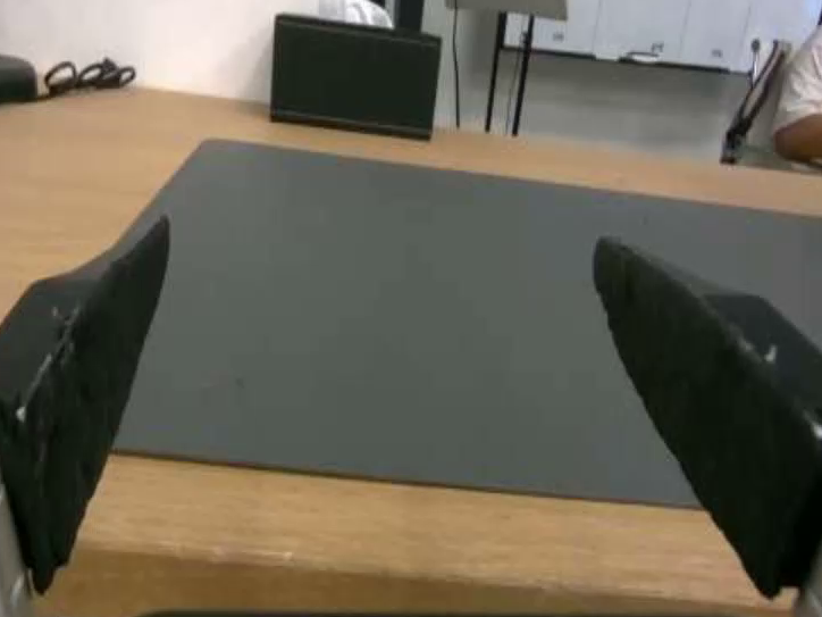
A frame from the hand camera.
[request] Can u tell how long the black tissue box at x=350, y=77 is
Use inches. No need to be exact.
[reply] Roughly 8 inches.
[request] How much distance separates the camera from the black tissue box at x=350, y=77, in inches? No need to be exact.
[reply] Roughly 27 inches.
